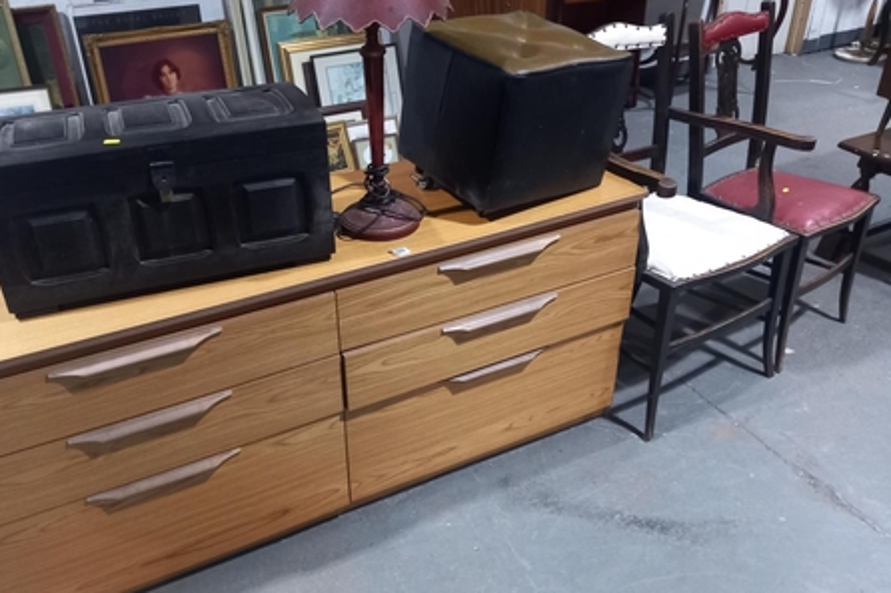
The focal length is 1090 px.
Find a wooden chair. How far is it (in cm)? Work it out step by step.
Pixel: (702, 256)
Edge pixels: (654, 432), (670, 16)
Size in the image = √((670 − 654)² + (432 − 16)²) = 416 px
True size ≈ 93.1 cm
Distance from the camera = focal length × true size ÷ size in the image = 1090 × 93.1 ÷ 416 = 243.9 cm
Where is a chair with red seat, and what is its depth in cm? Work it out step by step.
Pixel: (758, 174)
Edge pixels: (698, 22), (846, 318)
Size in the image = √((846 − 698)² + (318 − 22)²) = 331 px
True size ≈ 81.4 cm
Distance from the camera = focal length × true size ÷ size in the image = 1090 × 81.4 ÷ 331 = 268.1 cm
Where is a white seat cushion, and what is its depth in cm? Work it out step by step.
Pixel: (700, 236)
Edge pixels: (646, 232), (786, 236)
Size in the image = √((786 − 646)² + (236 − 232)²) = 140 px
True size ≈ 31.0 cm
Distance from the camera = focal length × true size ÷ size in the image = 1090 × 31.0 ÷ 140 = 241.4 cm
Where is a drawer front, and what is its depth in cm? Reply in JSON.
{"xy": [130, 448], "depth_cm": 191.8}
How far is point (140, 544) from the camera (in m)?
2.033
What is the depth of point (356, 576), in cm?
215.1
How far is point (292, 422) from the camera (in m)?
2.054
